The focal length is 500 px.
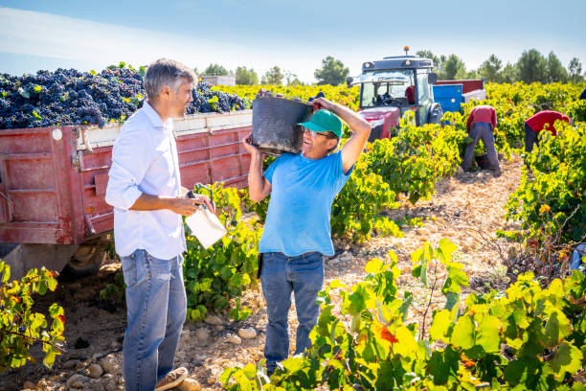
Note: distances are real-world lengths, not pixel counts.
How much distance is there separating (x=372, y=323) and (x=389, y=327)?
50 mm

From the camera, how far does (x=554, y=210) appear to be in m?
4.46

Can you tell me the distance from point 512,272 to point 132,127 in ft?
10.8

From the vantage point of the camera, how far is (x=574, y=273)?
1.84m

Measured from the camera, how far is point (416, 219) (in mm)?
6539

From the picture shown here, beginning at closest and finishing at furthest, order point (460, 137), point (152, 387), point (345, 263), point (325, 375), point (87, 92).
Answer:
point (325, 375)
point (152, 387)
point (87, 92)
point (345, 263)
point (460, 137)

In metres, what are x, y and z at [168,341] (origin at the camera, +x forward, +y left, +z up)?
(2.90, 0.72, -0.84)

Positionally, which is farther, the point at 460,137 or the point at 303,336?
the point at 460,137

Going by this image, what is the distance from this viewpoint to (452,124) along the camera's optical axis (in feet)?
37.4

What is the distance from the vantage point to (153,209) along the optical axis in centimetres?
244

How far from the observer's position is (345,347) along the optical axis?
165 cm

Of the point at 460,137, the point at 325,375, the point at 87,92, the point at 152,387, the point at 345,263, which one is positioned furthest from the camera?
the point at 460,137

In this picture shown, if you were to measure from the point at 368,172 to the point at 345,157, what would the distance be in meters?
4.78

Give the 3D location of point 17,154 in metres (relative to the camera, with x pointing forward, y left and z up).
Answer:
(3.71, 2.03, 0.30)

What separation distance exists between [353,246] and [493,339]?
14.9 feet

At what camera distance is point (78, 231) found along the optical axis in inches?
146

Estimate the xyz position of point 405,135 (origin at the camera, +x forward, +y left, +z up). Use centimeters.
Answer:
(793, -177, 94)

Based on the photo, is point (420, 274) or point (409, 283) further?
point (409, 283)

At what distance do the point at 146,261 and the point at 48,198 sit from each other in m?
1.64

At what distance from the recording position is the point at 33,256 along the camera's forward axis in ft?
12.5

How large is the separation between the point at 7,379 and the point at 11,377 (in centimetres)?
4

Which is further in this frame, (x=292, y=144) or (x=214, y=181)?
(x=214, y=181)

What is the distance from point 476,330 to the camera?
149 cm
